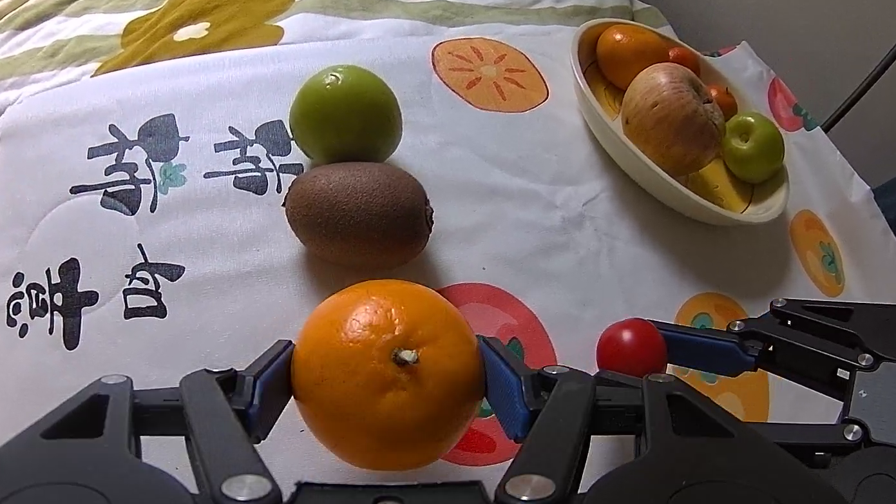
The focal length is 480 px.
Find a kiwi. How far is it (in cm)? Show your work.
Pixel: (362, 216)
Edge pixels: (285, 212), (432, 218)
Apparent size = sqrt((432 - 285)^2 + (218 - 212)^2) = 147 px
True size: about 6.5 cm
Depth = focal length * true size / apparent size = 480 * 6.5 / 147 = 21.2 cm
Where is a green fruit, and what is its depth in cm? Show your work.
Pixel: (344, 114)
Edge pixels: (289, 116), (400, 112)
Apparent size = sqrt((400 - 289)^2 + (116 - 112)^2) = 111 px
True size: about 5.5 cm
Depth = focal length * true size / apparent size = 480 * 5.5 / 111 = 23.8 cm
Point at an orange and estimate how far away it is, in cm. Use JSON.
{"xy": [388, 364], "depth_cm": 12.2}
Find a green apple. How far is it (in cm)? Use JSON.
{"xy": [752, 143], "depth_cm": 26.9}
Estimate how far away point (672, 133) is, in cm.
23.8
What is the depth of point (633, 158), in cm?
25.4
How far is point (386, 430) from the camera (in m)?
0.12
